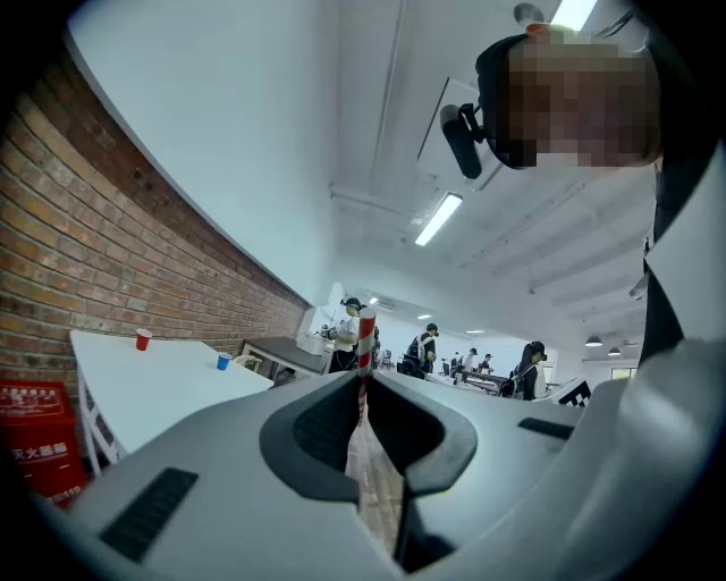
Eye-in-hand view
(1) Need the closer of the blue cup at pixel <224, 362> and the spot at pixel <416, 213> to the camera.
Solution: The blue cup at pixel <224, 362>.
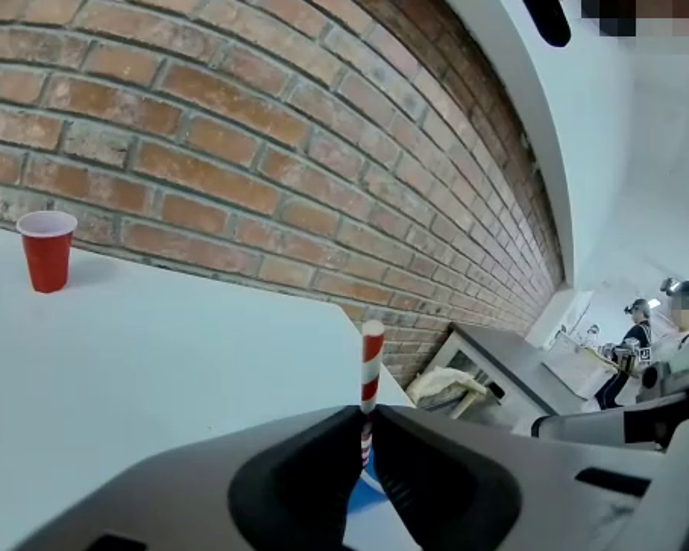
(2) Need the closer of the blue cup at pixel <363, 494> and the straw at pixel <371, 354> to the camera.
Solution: The straw.
